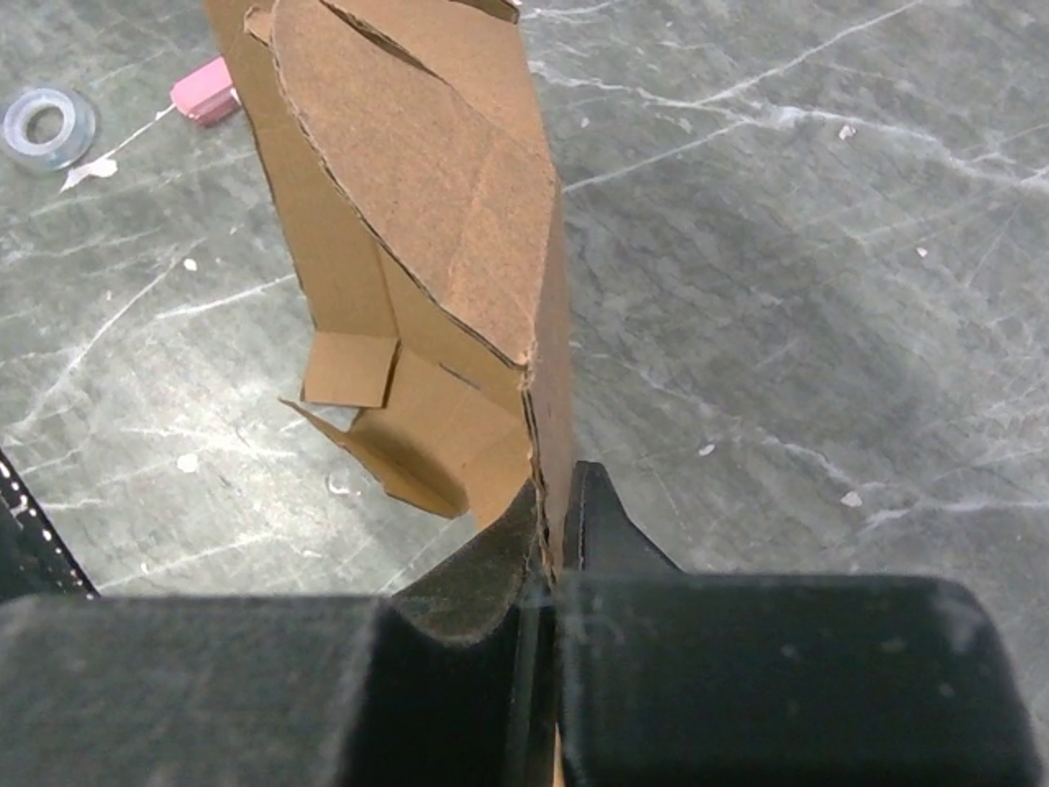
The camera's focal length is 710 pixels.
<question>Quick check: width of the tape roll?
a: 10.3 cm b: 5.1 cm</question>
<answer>b: 5.1 cm</answer>
